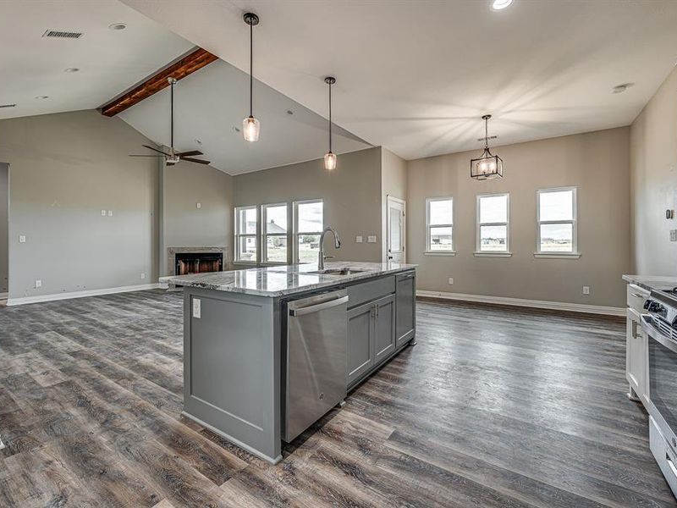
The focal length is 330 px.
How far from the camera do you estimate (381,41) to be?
2.98 meters

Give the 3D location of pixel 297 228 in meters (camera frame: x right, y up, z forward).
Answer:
(-1.00, 0.62, 7.87)

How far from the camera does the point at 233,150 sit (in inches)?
304

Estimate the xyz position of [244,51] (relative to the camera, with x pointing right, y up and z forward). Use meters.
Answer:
(-0.91, 1.96, 3.14)

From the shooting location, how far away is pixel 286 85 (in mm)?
3878

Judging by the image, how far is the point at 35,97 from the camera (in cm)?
511

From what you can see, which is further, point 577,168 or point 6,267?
point 6,267

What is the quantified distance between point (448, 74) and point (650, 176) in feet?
9.82

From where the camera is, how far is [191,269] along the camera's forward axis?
336 inches

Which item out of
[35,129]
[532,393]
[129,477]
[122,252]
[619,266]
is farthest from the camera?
[122,252]

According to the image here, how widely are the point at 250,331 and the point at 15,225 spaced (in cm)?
686

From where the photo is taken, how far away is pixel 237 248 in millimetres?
9282

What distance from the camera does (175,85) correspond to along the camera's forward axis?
5.86 m

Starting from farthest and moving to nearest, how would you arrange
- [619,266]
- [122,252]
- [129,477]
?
[122,252], [619,266], [129,477]

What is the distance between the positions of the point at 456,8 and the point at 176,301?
20.6 ft

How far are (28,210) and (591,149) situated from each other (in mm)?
9989

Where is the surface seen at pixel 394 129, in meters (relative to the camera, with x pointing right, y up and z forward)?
(0.91, 2.01, 5.31)

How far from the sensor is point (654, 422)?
1.73 meters

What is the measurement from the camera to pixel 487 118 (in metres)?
4.78

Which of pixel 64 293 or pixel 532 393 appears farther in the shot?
pixel 64 293

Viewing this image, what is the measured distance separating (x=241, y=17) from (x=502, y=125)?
4.09 meters

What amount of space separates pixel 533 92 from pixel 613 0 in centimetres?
155

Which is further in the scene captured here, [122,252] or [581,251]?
[122,252]
